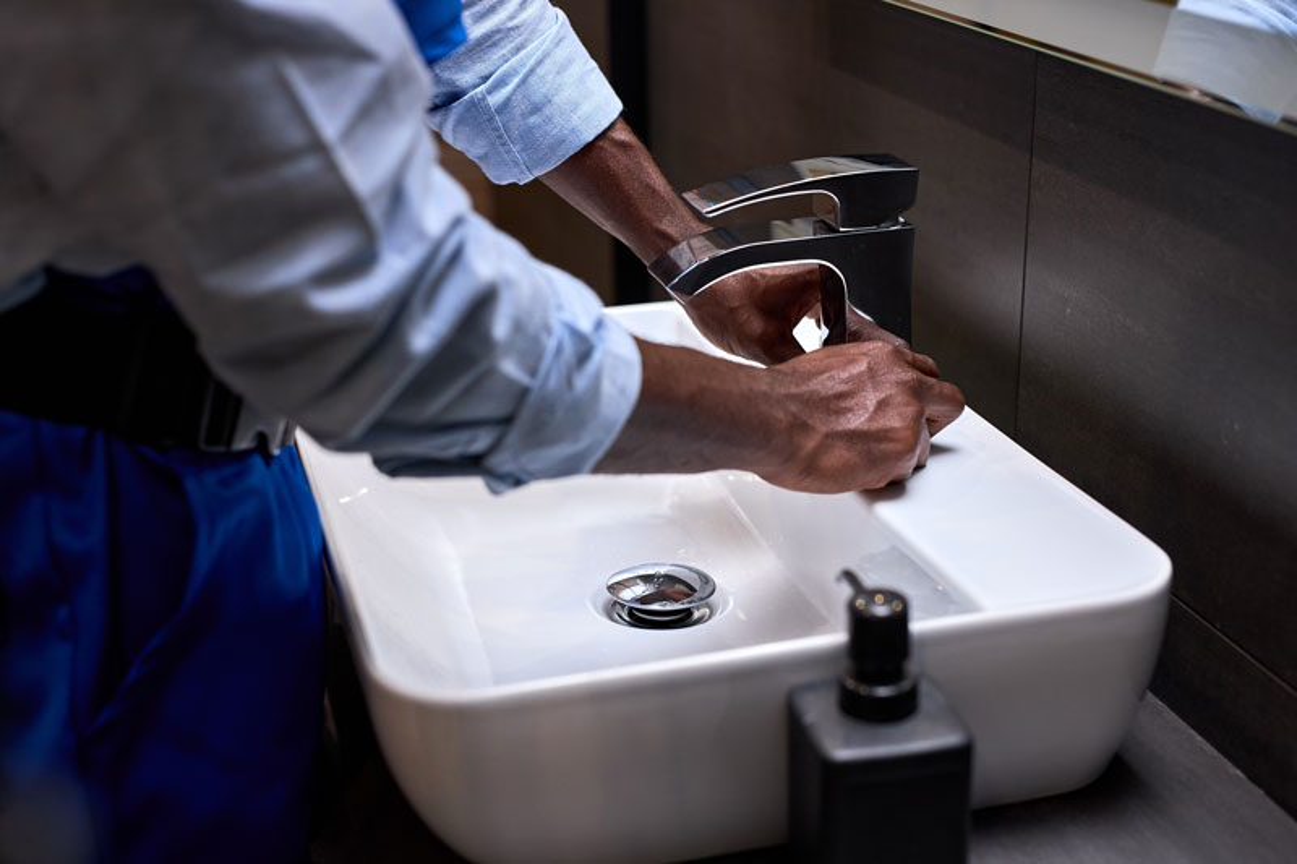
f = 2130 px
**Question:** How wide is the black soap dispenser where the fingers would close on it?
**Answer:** 8.0cm

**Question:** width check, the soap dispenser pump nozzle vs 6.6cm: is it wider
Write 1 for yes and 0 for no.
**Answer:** 0

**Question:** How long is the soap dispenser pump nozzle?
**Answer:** 5.8cm

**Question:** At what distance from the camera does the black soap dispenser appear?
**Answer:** 92.4cm

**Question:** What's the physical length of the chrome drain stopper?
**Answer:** 6.4cm

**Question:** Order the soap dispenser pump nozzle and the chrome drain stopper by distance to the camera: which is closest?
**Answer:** The soap dispenser pump nozzle

